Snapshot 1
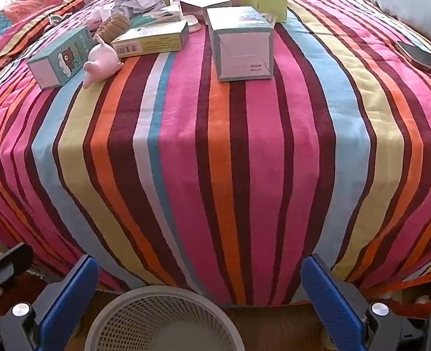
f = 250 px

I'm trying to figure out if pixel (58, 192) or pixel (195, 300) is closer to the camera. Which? pixel (58, 192)
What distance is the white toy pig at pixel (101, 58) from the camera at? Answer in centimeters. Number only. 21.1
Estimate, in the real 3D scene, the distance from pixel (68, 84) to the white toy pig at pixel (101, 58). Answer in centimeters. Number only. 6.6
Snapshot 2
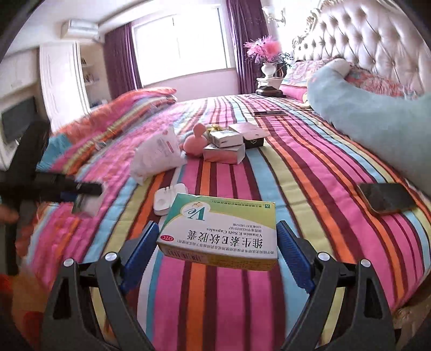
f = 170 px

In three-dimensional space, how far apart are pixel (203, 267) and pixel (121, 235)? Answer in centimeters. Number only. 13.9
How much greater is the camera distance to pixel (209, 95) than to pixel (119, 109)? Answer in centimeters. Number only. 179.9
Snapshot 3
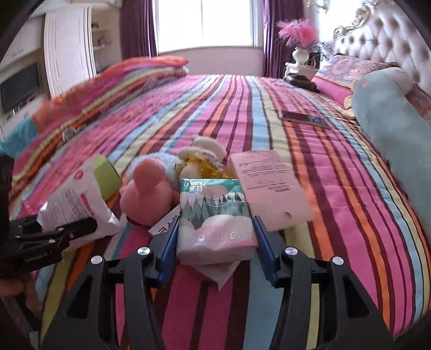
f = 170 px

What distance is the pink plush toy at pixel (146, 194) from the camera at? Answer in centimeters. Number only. 14.3
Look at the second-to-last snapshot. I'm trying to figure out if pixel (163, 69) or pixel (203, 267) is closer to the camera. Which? pixel (203, 267)
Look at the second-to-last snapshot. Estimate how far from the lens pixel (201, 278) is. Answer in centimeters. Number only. 15.2
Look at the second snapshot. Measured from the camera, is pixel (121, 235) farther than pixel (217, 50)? no
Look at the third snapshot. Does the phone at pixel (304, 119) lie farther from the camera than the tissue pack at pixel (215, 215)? yes
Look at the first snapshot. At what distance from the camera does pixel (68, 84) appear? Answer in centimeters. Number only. 24.2
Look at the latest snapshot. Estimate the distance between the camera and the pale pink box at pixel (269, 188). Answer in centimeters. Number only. 14.7
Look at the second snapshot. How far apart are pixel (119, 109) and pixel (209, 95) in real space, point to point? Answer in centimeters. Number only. 209.9
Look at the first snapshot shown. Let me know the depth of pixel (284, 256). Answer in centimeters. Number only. 24.3
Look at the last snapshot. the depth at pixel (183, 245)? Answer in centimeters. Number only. 9.6
